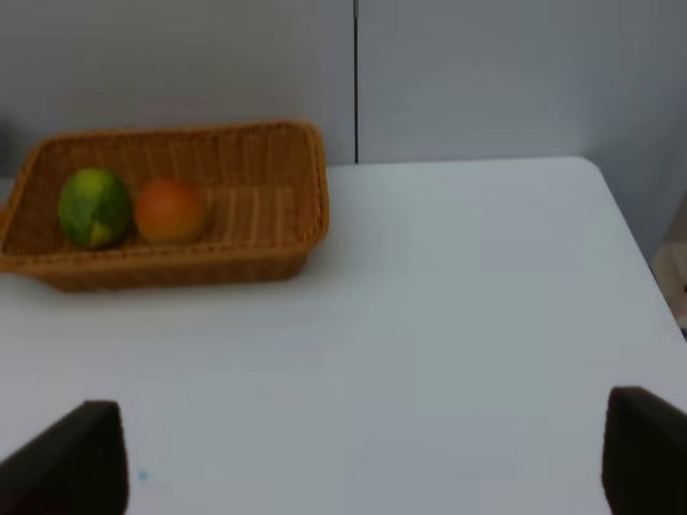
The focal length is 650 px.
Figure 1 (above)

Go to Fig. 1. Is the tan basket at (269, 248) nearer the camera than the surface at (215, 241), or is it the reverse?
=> The tan basket at (269, 248) is in front.
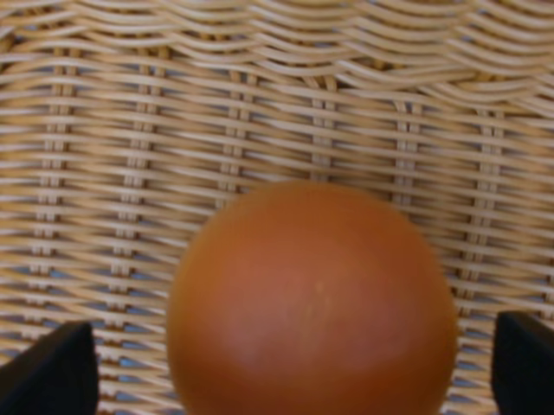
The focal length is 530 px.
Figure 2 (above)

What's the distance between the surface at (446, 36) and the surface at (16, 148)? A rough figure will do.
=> roughly 0.13 m
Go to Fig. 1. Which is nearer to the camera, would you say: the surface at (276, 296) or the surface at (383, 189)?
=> Should be the surface at (276, 296).
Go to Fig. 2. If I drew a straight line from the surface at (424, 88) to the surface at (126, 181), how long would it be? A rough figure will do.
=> 0.09 m
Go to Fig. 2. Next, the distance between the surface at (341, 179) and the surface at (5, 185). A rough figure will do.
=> About 0.10 m apart.
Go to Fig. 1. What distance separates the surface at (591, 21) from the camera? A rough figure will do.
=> That's 0.64 m.
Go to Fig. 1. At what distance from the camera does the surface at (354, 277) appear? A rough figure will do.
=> Looks like 0.62 m.
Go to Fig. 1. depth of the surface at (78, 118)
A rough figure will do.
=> 0.70 m, roughly.
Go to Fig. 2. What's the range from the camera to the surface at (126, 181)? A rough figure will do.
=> 0.16 m.
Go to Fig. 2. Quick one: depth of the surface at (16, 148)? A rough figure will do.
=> 0.16 m from the camera.
